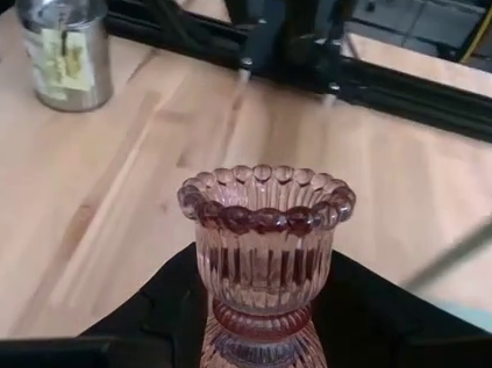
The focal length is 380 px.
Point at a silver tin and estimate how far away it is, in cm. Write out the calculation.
Pixel: (61, 9)
Edges: (27, 50), (107, 44)
Span in the image = √((107 − 27)² + (50 − 44)²) = 80 px
Real span ≈ 6.7 cm
Distance from the camera = focal length × real span ÷ span in the image = 380 × 6.7 ÷ 80 = 31.8 cm
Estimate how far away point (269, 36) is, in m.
0.466
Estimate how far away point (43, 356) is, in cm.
3.4
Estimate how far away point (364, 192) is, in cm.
37.4
